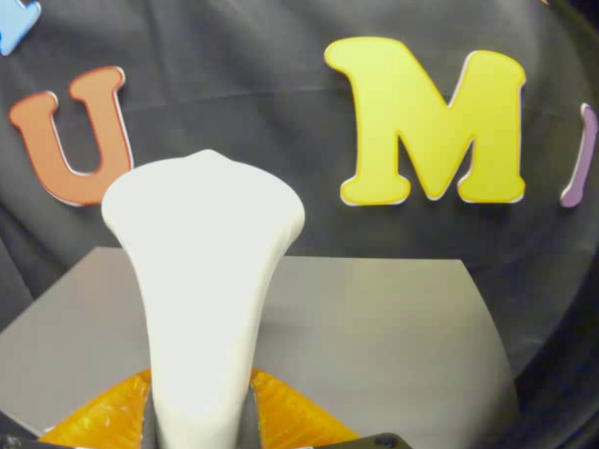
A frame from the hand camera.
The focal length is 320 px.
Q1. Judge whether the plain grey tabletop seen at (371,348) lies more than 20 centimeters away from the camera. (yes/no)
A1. yes

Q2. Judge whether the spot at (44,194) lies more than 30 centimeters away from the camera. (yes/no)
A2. yes

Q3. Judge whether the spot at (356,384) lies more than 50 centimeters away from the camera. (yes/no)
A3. no

